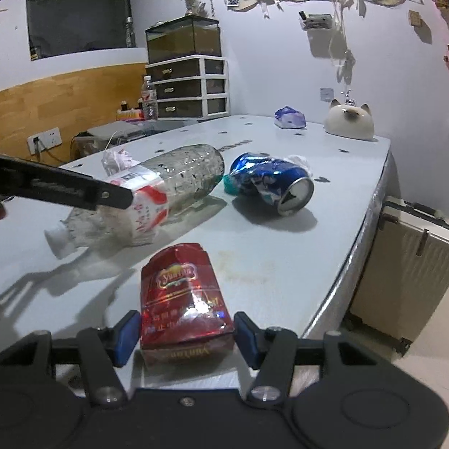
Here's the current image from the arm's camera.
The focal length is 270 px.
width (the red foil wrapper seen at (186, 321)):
4.3 centimeters
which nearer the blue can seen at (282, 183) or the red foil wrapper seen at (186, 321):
The red foil wrapper
